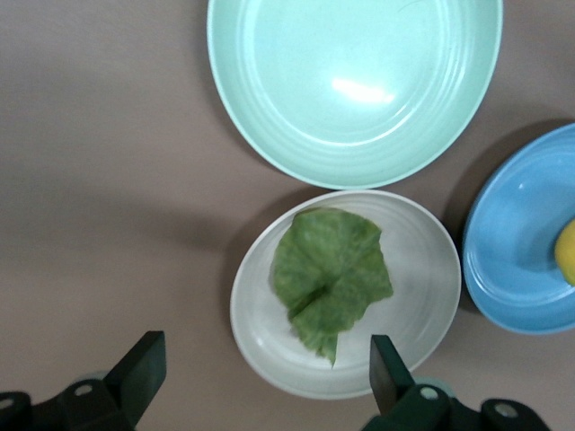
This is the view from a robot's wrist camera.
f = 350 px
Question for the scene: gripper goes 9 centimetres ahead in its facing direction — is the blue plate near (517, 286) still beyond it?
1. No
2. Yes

2

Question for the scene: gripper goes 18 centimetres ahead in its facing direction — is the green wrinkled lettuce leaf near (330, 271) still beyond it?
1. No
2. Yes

1

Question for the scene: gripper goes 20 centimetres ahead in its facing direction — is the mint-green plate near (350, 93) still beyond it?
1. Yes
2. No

2

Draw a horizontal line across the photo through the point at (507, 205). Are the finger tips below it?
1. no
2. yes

2

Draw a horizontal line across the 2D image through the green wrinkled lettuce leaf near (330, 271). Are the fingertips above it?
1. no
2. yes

1

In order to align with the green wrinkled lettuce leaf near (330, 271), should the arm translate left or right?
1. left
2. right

2

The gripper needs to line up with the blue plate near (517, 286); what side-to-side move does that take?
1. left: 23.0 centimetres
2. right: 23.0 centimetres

2

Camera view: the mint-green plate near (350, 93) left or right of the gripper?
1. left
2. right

2

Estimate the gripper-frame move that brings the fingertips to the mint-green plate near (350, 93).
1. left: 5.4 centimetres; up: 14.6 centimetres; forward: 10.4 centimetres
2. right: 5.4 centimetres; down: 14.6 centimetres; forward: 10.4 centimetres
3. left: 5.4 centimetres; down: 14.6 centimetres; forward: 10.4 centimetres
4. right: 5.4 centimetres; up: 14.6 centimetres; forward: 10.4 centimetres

4

